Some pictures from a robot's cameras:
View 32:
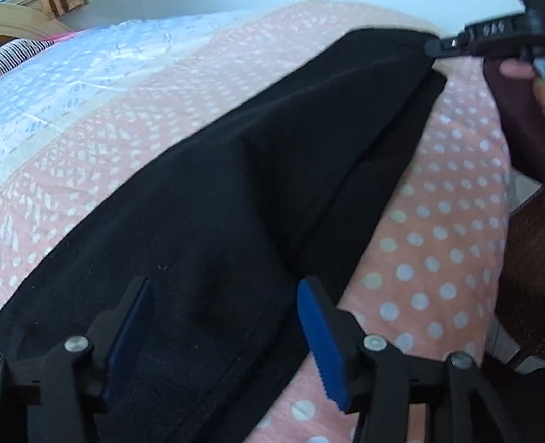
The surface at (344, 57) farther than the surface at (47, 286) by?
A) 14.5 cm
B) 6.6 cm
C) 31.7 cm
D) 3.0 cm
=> A
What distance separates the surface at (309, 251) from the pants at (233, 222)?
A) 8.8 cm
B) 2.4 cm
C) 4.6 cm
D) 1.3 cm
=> C
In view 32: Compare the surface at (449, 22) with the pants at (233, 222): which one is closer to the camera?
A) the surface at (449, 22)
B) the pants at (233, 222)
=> B
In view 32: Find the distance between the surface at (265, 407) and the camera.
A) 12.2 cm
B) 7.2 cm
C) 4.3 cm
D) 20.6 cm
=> A
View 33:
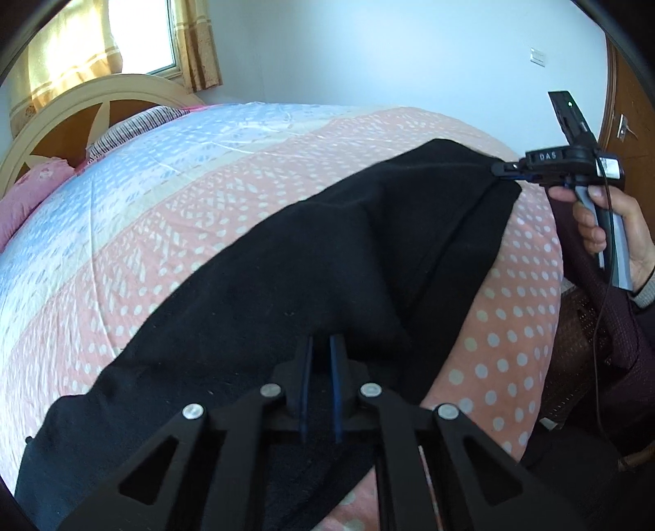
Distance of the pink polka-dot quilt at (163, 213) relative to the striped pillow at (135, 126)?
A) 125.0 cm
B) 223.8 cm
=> A
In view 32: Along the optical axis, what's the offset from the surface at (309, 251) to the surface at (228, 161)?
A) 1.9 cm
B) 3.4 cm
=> B
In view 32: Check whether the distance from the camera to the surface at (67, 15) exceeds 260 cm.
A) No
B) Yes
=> A
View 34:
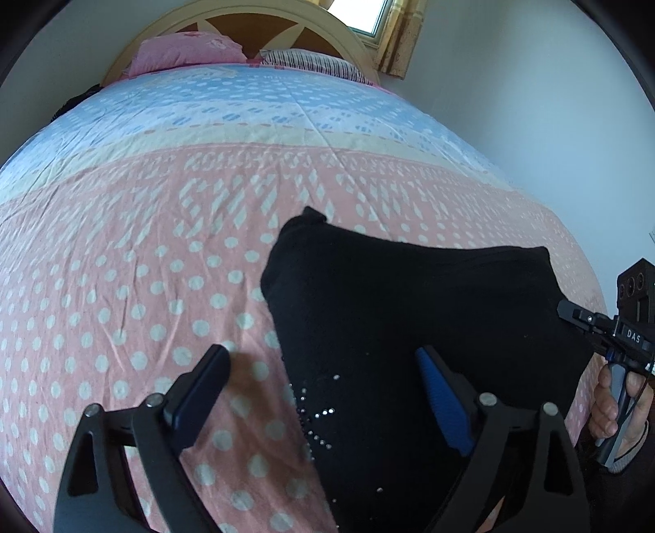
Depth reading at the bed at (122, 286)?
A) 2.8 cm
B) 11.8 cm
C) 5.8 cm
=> B
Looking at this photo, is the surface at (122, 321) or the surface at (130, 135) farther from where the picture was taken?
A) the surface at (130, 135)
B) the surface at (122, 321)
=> A
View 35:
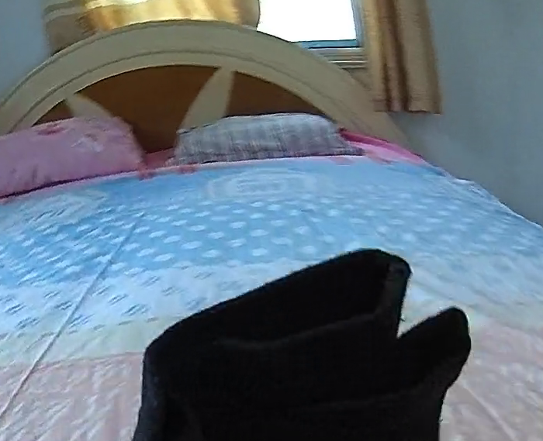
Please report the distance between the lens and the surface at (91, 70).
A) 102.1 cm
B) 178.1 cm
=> B
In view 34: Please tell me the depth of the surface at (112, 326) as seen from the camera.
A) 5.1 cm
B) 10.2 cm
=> B
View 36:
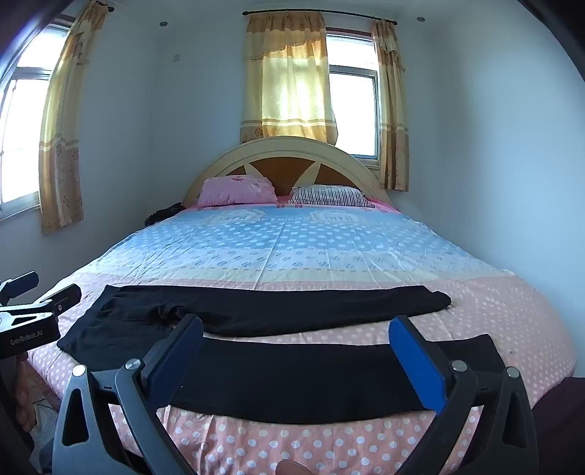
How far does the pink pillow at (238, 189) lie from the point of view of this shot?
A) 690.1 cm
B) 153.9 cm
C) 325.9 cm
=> B
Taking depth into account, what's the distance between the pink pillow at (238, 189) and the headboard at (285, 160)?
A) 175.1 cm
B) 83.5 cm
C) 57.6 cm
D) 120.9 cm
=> C
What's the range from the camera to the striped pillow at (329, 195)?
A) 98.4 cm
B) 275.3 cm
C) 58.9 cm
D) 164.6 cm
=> D
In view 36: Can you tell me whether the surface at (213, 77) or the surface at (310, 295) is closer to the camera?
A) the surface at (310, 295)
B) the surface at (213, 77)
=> A
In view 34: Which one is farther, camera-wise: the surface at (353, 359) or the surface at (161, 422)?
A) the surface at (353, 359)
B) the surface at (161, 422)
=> A
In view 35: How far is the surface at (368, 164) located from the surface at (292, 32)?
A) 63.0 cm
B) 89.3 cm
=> B
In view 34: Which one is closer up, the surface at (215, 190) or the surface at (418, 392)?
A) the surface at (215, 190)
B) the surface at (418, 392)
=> B
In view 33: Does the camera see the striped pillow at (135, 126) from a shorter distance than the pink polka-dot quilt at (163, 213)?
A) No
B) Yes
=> A
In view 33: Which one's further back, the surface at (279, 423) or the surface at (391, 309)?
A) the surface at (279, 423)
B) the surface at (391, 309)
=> B
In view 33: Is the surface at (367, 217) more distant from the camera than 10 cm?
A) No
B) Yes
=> B
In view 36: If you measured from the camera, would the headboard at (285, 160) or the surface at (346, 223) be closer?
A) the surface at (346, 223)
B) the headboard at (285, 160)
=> A
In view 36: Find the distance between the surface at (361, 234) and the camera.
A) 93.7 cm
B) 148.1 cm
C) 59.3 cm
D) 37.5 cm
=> A
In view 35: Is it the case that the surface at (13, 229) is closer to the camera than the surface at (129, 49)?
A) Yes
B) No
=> A
